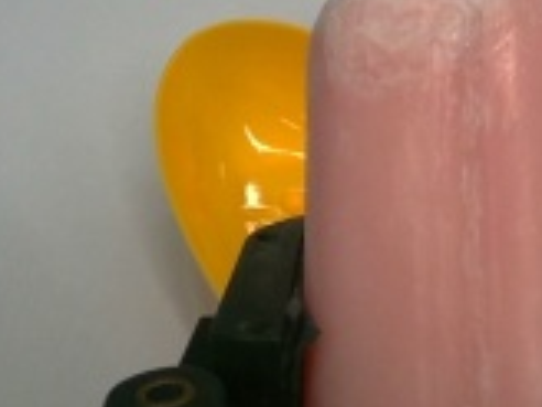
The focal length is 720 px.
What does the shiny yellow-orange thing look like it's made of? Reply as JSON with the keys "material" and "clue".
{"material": "probably plastic", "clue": "smooth, glossy surface with bright reflections"}
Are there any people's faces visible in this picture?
No, none are visible.
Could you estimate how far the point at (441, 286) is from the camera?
2.8 in.
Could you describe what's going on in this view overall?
A large pink, rounded column fills the right side of the view, partly covering a glossy yellow-orange object with a rounded end. A black mechanical part, likely belonging to the gripper, reaches up from the bottom. Behind everything is a plain pale grey surface.
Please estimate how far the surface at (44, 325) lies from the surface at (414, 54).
7.4 in.
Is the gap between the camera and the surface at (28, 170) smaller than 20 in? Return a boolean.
True
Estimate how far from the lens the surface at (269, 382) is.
2.9 in.
